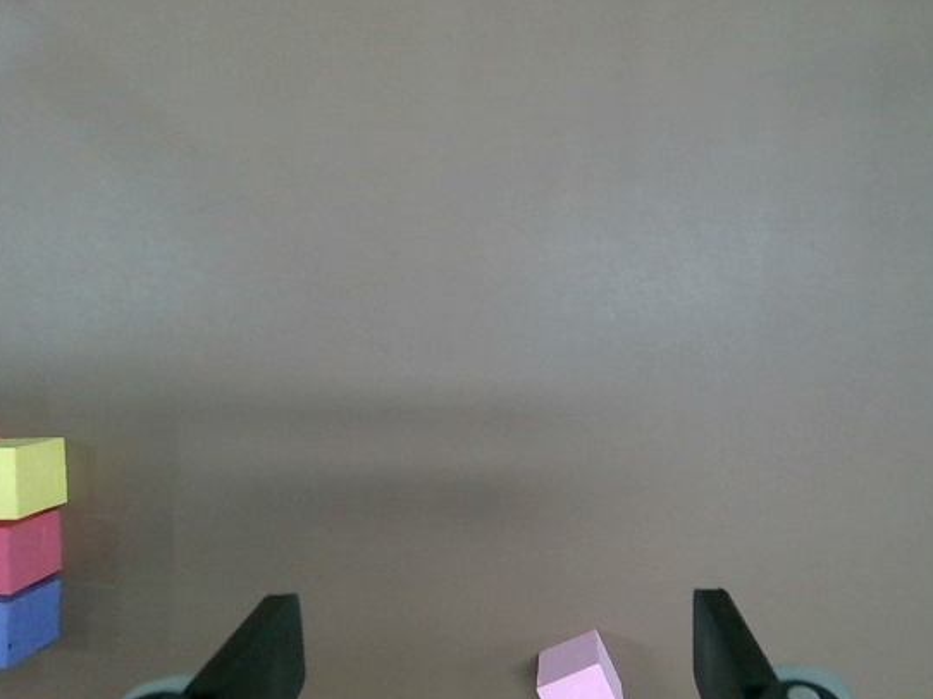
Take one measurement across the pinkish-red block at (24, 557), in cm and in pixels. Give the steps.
Actual span ≈ 6.0 cm
Edge pixels: (24, 519), (24, 586)
Span in the image = 586 - 519 = 67 px
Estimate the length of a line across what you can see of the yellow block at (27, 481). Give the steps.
Actual span ≈ 6.8 cm
Edge pixels: (27, 439), (27, 515)
Span in the image = 515 - 439 = 76 px
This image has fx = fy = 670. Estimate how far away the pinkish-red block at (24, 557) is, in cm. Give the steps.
Distance = focal length · actual span / span in the image = 670 · 6.0 / 67 = 60.0 cm
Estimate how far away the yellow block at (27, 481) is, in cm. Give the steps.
Distance = focal length · actual span / span in the image = 670 · 6.8 / 76 = 59.9 cm
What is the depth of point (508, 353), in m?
0.619
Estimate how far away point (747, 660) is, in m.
0.117
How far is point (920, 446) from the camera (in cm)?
61.4
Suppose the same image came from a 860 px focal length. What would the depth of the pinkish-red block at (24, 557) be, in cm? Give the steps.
Distance = focal length · actual span / span in the image = 860 · 6.0 / 67 = 77.0 cm
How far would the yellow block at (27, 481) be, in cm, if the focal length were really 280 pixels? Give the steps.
Distance = focal length · actual span / span in the image = 280 · 6.8 / 76 = 25.1 cm
